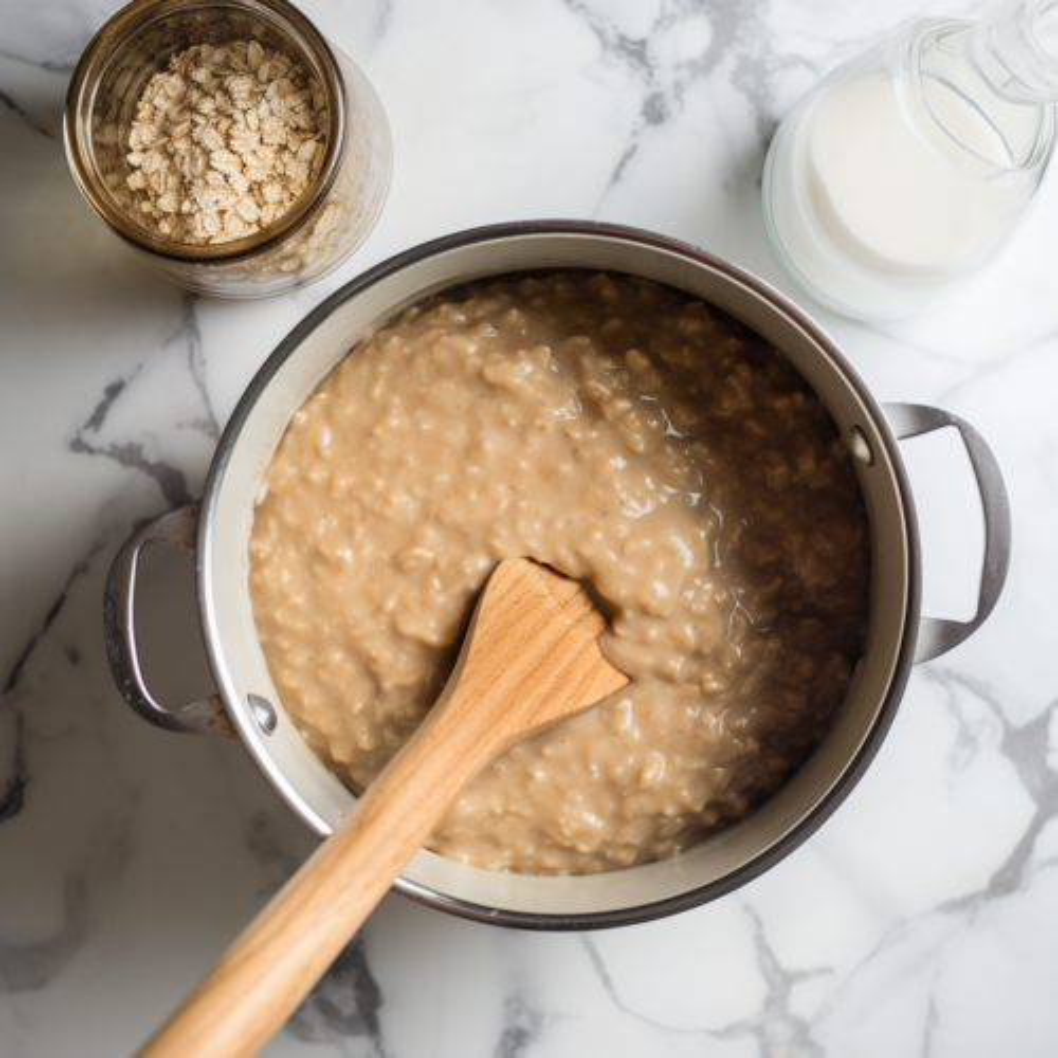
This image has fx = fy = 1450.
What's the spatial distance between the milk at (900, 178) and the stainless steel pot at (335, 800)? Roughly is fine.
10 in
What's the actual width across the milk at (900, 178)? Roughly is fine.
3 in
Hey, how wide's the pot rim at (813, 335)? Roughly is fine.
8 in
